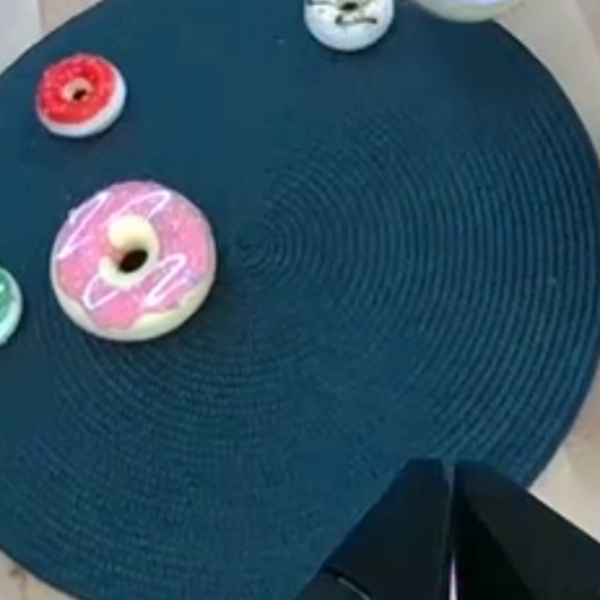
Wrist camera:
The image puts the pink donut at a depth of 427 millimetres.
Measured across, the pink donut comes to 81 millimetres.
